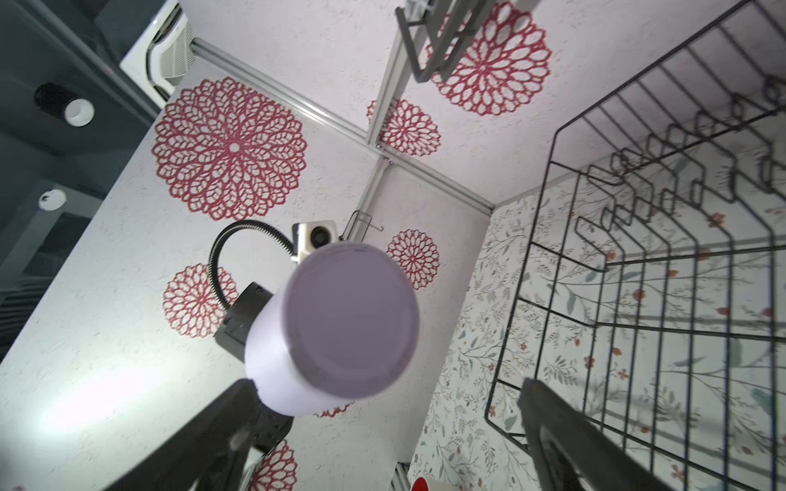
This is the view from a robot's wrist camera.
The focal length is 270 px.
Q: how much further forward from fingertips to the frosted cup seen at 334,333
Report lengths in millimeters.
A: 18 millimeters
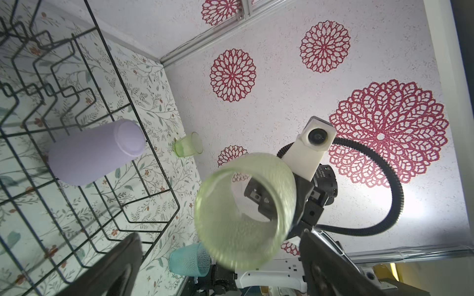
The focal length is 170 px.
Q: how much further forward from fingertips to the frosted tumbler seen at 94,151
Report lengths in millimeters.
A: 160 millimeters
